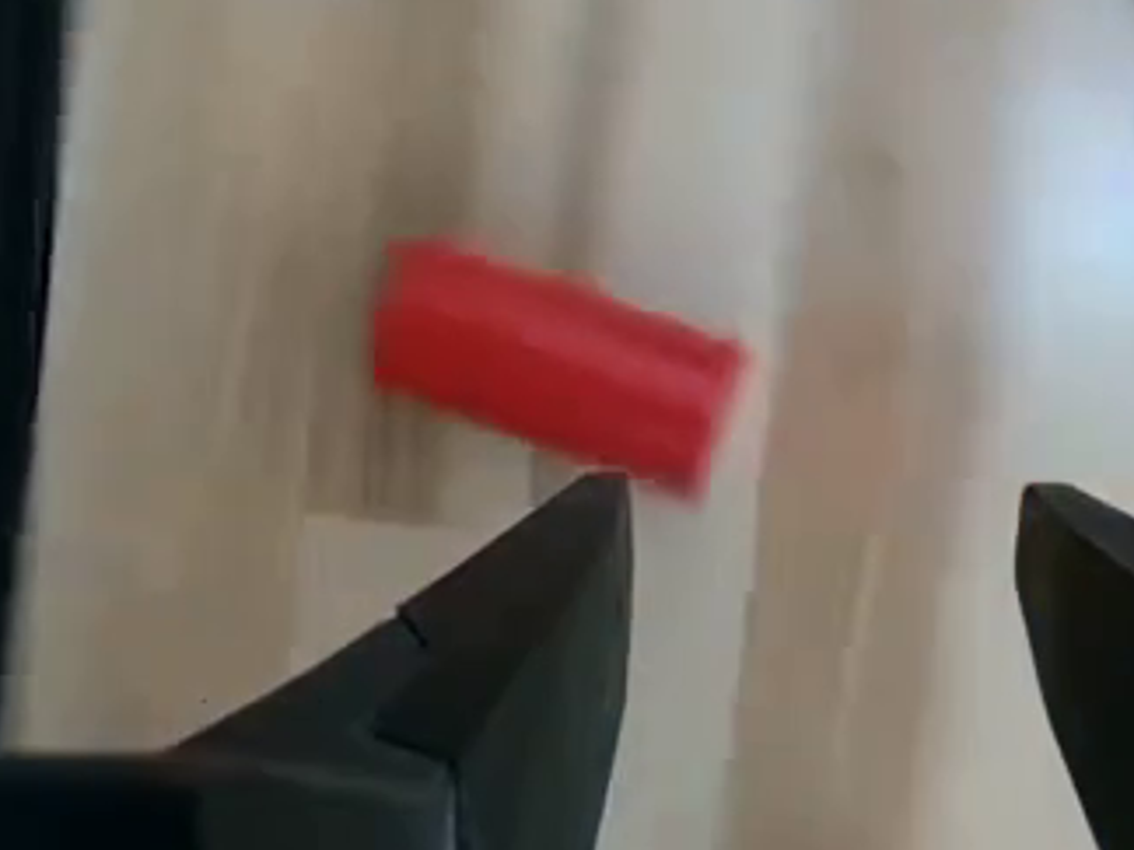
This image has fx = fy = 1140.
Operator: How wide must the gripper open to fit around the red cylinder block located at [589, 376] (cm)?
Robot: Close to 3.0 centimetres.
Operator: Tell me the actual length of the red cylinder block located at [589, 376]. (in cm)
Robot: It's 6.4 centimetres long.
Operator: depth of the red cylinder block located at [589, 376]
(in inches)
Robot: It's about 7.8 inches away.
